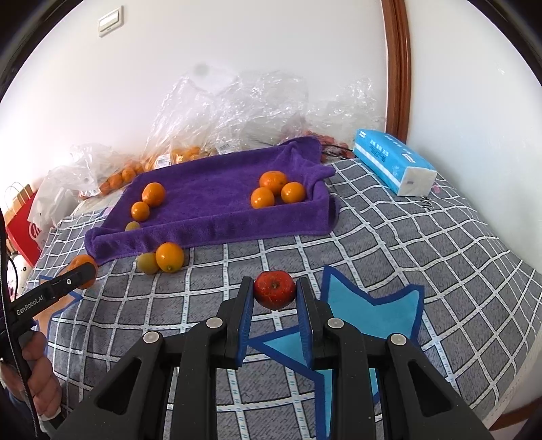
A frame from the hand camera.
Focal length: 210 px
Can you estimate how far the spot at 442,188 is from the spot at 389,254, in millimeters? Roughly 270 mm.
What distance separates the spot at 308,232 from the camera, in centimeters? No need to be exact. Estimated at 24 cm.
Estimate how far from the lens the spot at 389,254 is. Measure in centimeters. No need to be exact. It's about 19 cm away.
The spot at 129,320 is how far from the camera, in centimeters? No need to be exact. Roughly 16 cm from the viewpoint.
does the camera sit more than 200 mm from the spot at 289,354 No.
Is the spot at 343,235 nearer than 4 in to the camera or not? No.
